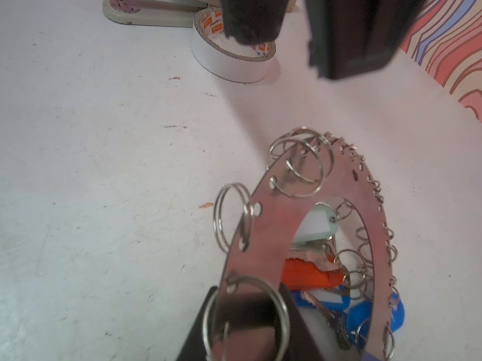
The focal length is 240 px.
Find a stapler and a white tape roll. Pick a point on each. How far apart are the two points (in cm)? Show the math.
Stapler: pixel (153, 8), depth ≈ 24.7 cm
White tape roll: pixel (232, 59), depth ≈ 22.5 cm
Difference across the image ≈ 10.3 cm
Depth difference = 24.7 − 22.5 = 2.2 cm
Total distance = √(difference across the image² + depth difference²) = √(10.3² + 2.2²) = 10.5 cm
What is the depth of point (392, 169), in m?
0.249
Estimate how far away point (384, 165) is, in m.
0.247
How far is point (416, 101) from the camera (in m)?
0.358
